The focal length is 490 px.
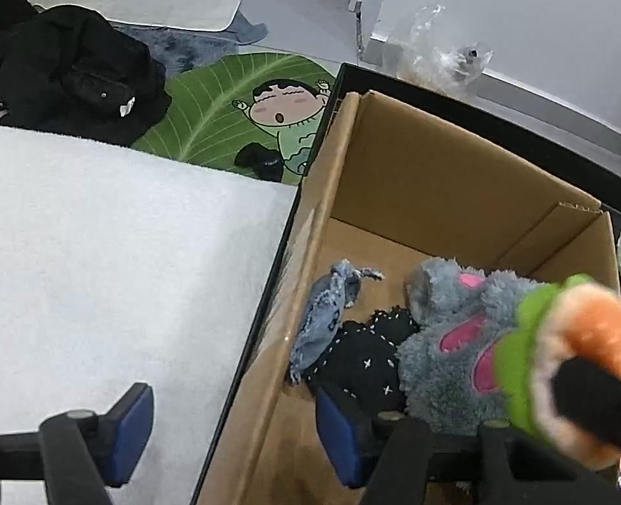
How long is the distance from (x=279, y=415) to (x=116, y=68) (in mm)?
741

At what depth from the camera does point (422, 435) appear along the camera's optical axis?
3.65 inches

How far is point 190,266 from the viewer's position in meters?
0.252

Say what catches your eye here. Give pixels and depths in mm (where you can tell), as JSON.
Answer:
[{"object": "hamburger", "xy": [588, 346], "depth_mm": 120}, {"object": "box", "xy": [347, 151]}, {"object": "denim scrap", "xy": [324, 310], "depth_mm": 187}, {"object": "black stitched cloth", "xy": [363, 356], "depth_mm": 222}, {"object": "grey plush paw", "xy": [451, 359], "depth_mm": 200}]

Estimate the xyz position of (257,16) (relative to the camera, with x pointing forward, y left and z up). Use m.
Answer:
(1.142, 0.117, 0.610)

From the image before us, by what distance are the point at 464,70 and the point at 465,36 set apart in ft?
0.388

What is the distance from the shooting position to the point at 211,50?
40.31 inches

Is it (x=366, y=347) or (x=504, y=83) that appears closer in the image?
(x=366, y=347)

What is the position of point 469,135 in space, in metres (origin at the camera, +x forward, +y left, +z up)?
(0.211, -0.074, 0.054)

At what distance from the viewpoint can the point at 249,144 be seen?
896mm

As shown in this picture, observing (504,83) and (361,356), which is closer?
(361,356)

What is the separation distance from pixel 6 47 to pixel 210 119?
41.5cm

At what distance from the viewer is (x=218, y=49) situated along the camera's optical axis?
103.0 cm

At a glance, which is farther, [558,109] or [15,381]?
[558,109]

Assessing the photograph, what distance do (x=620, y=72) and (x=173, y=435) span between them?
1.341 m

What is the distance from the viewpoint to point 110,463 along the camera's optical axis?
8.9cm

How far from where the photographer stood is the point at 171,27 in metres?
1.041

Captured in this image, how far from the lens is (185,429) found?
208 mm
